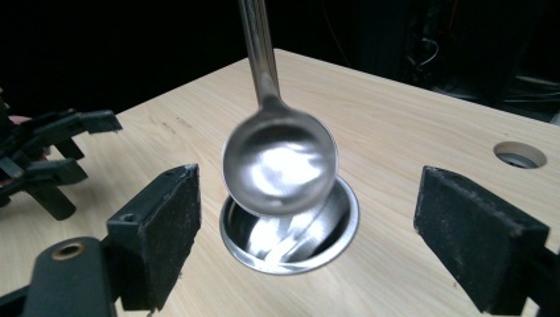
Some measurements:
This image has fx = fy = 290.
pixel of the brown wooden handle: Brown wooden handle not visible
